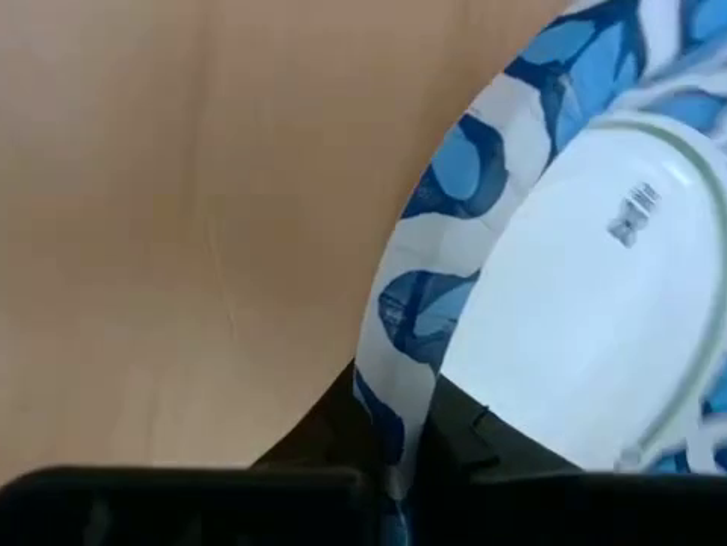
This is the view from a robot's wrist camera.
Could you estimate how far the spot at pixel column 682, row 255 is from the camera, in centimetres? Answer in a sentence.
The camera is separated from the spot at pixel column 682, row 255 by 15.0 cm.
Pick the nearer of the spot at pixel column 438, row 247 and the spot at pixel column 246, row 38. Answer in a sentence.
Of the spot at pixel column 438, row 247 and the spot at pixel column 246, row 38, the one in front from the camera's view is the spot at pixel column 438, row 247.
How much farther than the spot at pixel column 517, row 301 is the spot at pixel column 673, row 426 from the camera, in centimetres? Answer in a sentence.
Behind the spot at pixel column 517, row 301, at a greater camera distance, sits the spot at pixel column 673, row 426, by 2.8 cm.
How far off is the spot at pixel column 193, row 426 from whoever took this picture, in centimetres? Answer in a sentence.
The camera is separated from the spot at pixel column 193, row 426 by 12.6 cm.
the depth at the spot at pixel column 180, row 372, in centimetres? Answer in a sentence.
Seen from the camera, the spot at pixel column 180, row 372 lies at a depth of 11.8 cm.
dist the spot at pixel column 673, row 426 to the spot at pixel column 517, row 301, in centimetres? Answer in a sentence.
In the real scene, the spot at pixel column 673, row 426 and the spot at pixel column 517, row 301 are separated by 7.7 cm, point to point.
Tell me the distance between the spot at pixel column 180, row 372 and the spot at pixel column 682, row 255. Measure in centimetres. Answer in a sentence.
The 3D distance between the spot at pixel column 180, row 372 and the spot at pixel column 682, row 255 comes to 14.5 cm.
